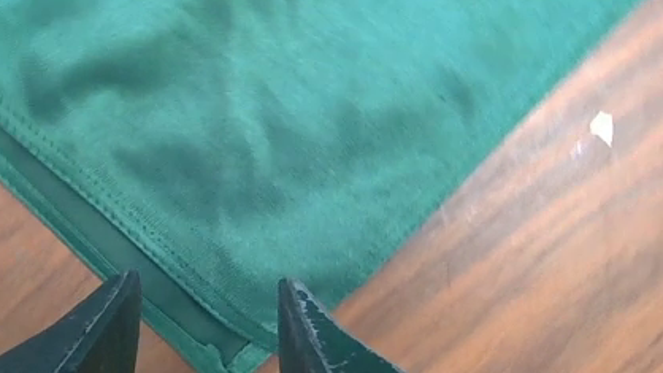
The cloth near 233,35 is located 3.7 inches from the end effector's fingertips.
